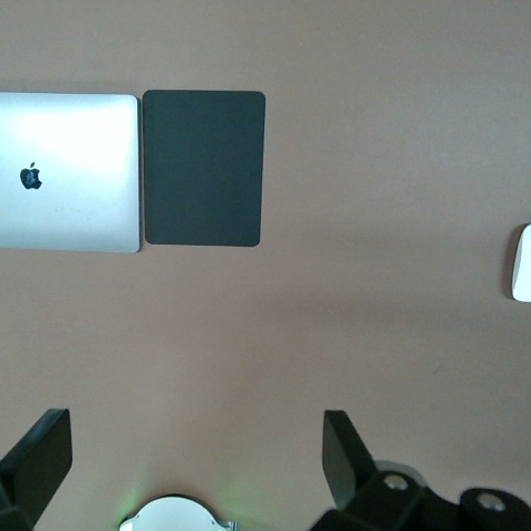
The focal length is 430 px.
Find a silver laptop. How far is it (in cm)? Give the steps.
Position in the image: (27, 170)
Endpoints: (25, 248), (29, 93)
Apparent size = sqrt((29 - 25)^2 + (248 - 93)^2) = 155 px
True size: about 21.1 cm
Distance from the camera = focal length * true size / apparent size = 430 * 21.1 / 155 = 58.5 cm
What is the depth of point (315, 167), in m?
0.584
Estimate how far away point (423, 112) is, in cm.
56.4
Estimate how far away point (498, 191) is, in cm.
58.6
